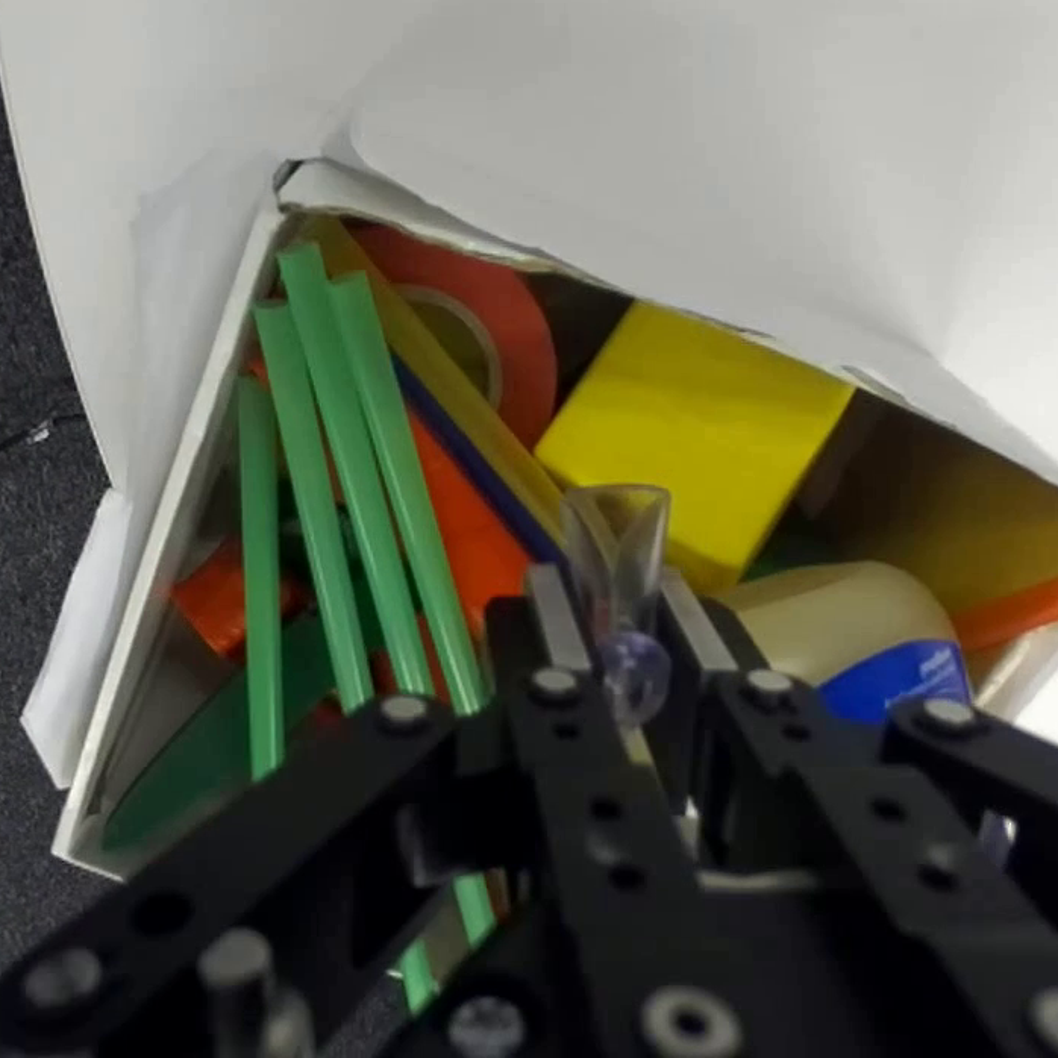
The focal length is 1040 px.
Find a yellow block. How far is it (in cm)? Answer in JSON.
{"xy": [693, 423], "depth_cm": 21.6}
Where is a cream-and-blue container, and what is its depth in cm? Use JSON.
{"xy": [829, 616], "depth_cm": 19.9}
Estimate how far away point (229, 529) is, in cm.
25.3
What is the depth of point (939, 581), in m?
0.24
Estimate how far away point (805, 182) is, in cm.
26.5
